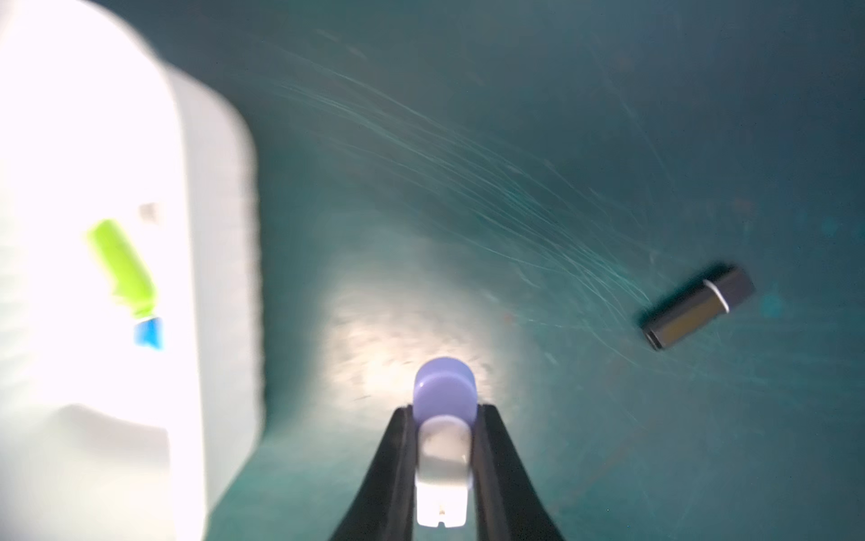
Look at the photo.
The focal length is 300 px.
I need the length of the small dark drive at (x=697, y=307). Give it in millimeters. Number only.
64
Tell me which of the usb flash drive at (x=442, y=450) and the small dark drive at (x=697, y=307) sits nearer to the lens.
usb flash drive
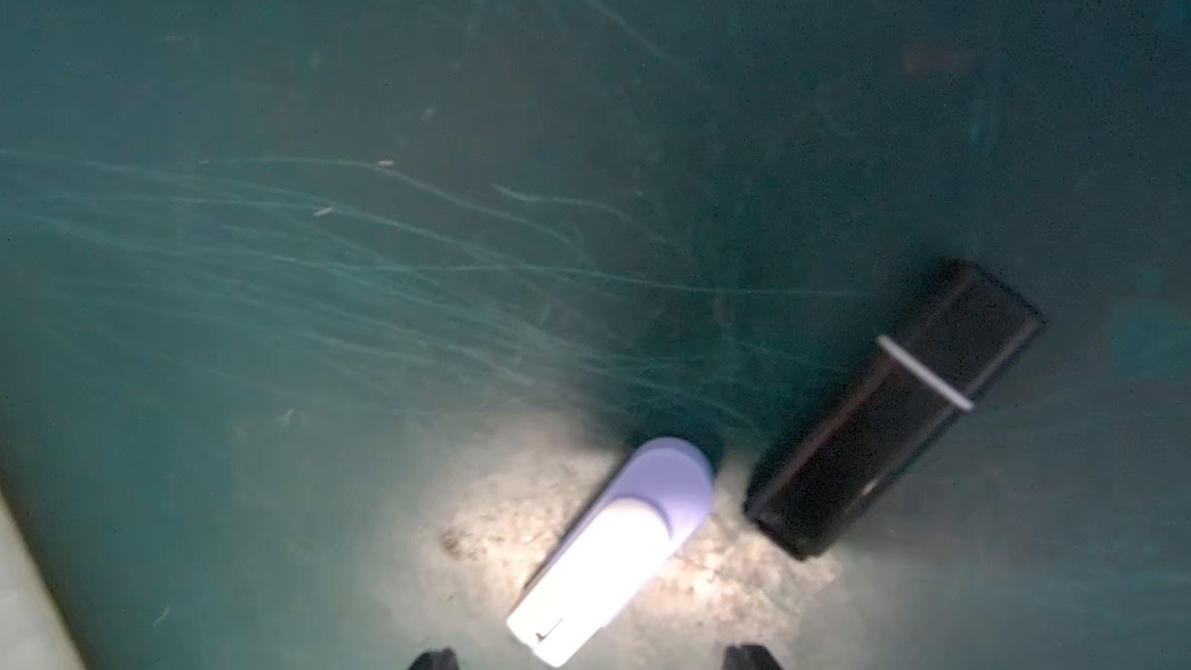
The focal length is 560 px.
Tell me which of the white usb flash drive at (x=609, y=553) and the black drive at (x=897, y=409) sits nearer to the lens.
black drive
